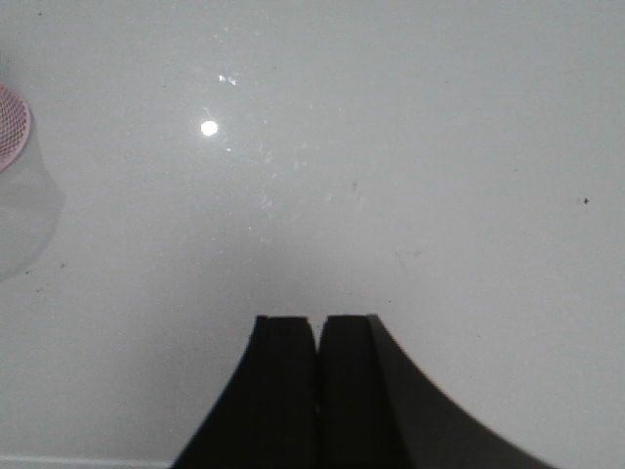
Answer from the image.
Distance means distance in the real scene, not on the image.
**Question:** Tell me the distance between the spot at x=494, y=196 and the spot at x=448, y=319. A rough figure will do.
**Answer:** 89 mm

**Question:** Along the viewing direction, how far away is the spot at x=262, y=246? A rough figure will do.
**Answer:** 318 mm

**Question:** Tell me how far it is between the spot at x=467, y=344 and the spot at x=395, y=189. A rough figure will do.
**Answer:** 109 mm

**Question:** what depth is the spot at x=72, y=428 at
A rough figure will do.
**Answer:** 286 mm

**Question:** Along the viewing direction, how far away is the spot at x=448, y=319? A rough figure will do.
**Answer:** 296 mm

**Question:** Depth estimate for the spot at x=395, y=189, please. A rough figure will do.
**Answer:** 327 mm

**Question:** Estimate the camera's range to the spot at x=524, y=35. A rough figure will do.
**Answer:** 364 mm

